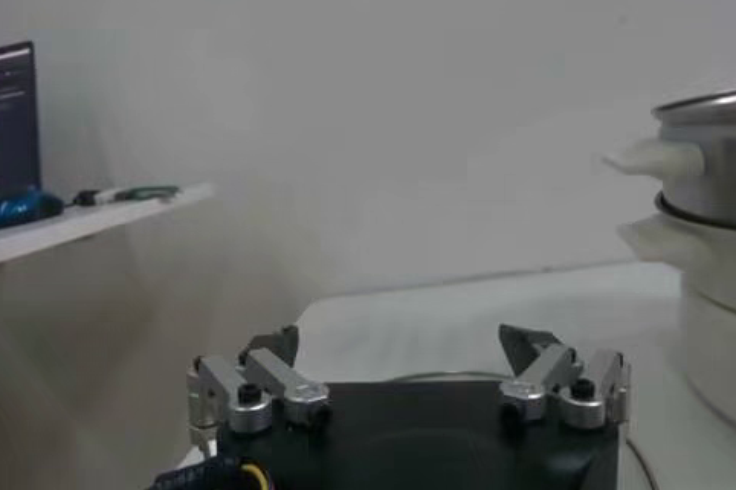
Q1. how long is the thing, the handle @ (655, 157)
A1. 65 millimeters

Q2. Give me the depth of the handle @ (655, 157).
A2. 329 millimeters

